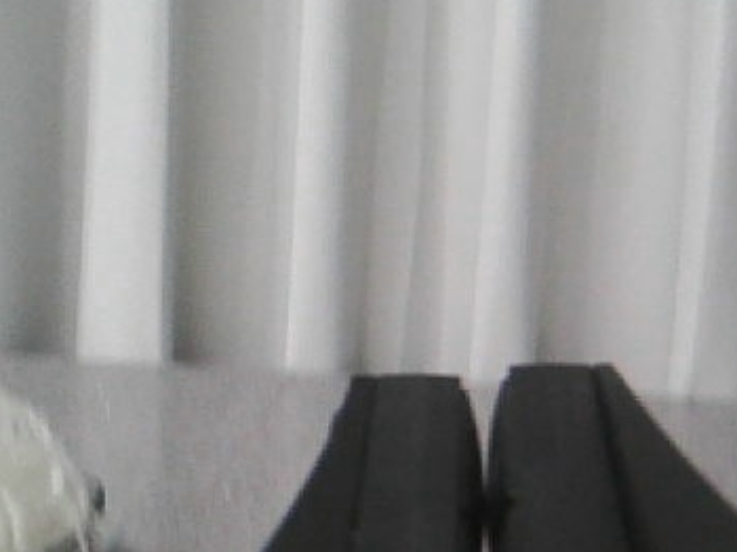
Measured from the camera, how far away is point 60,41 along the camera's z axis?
769 mm

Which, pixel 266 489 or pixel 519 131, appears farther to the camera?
pixel 519 131

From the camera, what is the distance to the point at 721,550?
75 millimetres

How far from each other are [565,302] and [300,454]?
9.66 inches

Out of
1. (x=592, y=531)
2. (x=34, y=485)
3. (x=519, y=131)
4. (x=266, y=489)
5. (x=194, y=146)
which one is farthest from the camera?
(x=194, y=146)

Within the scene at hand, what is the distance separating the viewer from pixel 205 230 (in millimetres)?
774

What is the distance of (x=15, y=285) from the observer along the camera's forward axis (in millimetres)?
797

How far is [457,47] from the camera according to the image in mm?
720

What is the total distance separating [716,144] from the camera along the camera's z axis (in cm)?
68.9

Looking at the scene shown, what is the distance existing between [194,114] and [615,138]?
30.3 centimetres

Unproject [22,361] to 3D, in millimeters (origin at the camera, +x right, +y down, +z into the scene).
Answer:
(-240, 57, 764)

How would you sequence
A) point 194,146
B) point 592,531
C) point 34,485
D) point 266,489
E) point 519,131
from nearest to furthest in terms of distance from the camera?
point 592,531
point 34,485
point 266,489
point 519,131
point 194,146

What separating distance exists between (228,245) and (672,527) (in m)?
0.713

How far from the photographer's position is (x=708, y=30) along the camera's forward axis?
680 mm

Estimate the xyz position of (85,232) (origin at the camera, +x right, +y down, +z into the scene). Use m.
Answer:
(-0.204, -0.033, 0.774)

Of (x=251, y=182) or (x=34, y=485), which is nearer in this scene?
(x=34, y=485)

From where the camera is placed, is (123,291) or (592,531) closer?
(592,531)

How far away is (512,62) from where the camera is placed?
699mm

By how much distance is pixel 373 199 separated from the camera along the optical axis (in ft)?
2.472

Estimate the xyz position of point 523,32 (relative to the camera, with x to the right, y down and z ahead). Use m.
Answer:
(0.106, -0.166, 0.693)

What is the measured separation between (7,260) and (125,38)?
0.187m

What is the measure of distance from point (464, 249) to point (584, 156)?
0.109 m
